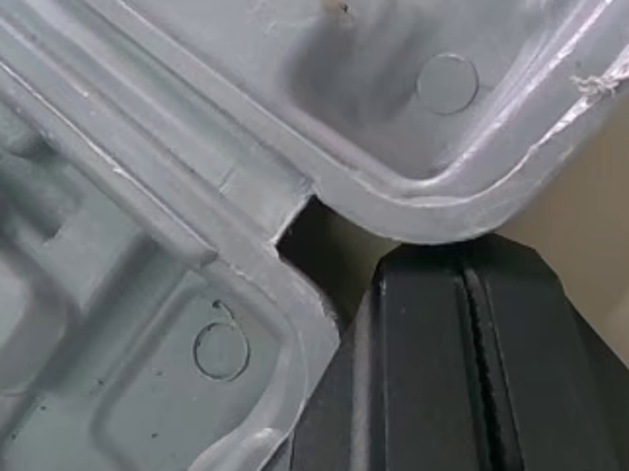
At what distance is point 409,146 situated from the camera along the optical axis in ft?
0.303

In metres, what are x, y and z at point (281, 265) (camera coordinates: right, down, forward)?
(-0.004, 0.003, 0.087)

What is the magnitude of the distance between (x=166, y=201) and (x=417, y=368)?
1.57 inches

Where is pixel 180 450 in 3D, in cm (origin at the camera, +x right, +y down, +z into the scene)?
(-1.7, 2.8, 10.4)

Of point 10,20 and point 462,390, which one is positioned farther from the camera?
point 10,20

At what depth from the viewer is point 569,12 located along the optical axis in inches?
3.51

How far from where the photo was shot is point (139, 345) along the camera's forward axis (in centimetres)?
10.2

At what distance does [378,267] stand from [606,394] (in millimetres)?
28

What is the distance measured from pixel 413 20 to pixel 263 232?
0.034 metres

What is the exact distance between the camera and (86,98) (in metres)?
0.099

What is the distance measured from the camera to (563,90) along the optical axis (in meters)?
0.080

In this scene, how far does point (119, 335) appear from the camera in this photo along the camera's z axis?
0.102m

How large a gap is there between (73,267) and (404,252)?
0.045 metres

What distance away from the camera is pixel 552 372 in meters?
0.067

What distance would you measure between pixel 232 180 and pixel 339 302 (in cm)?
2.6

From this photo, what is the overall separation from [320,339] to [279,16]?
0.041m

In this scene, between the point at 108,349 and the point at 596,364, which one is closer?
the point at 596,364

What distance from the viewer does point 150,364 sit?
0.102 m

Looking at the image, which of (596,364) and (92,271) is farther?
(92,271)

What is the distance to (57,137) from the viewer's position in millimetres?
99

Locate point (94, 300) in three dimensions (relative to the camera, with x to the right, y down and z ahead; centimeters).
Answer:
(-2.8, 0.8, 10.2)
